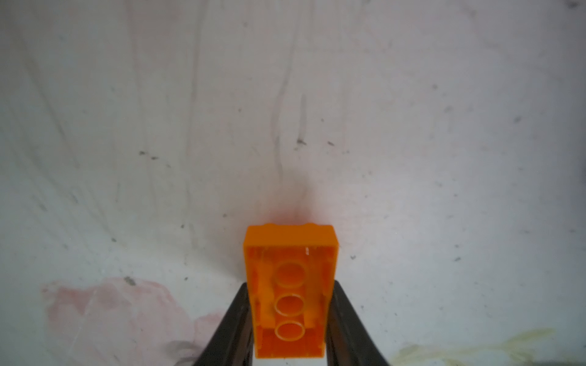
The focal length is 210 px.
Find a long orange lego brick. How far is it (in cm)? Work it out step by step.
Position in the image: (290, 291)
Endpoints: (248, 291), (332, 290)
Span in pixels = sqrt((332 - 248)^2 + (291 - 290)^2) = 84 px
Physical span: about 3.0 cm
Depth = focal length * physical span / span in pixels = 210 * 3.0 / 84 = 7.5 cm
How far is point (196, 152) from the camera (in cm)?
7.3
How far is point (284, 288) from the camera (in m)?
0.075
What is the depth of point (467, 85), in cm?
6.6
